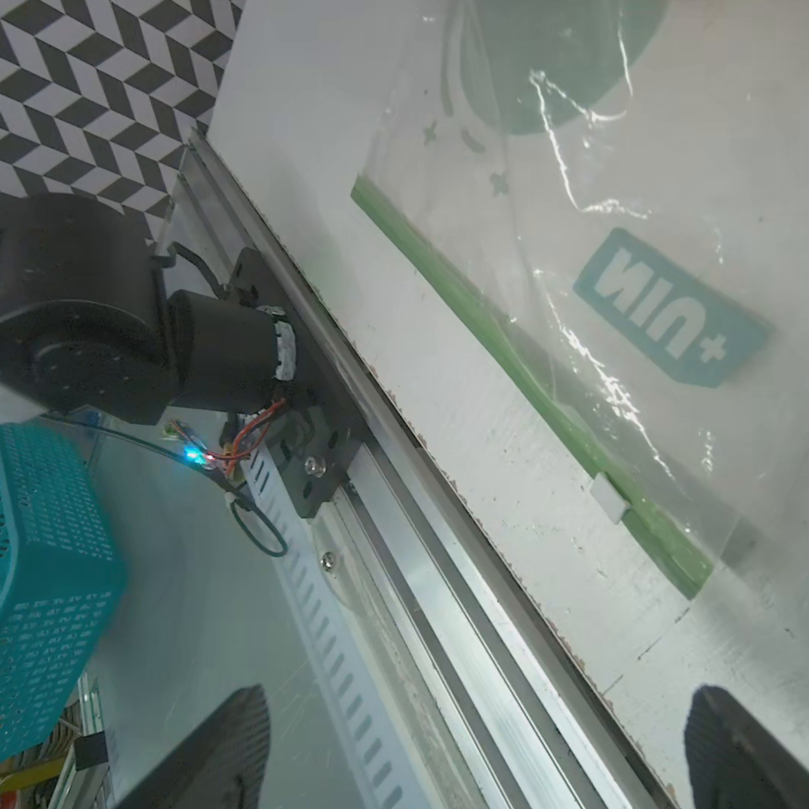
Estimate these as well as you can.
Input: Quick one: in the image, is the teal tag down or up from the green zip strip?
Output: Up.
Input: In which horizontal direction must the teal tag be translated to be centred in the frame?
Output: Left.
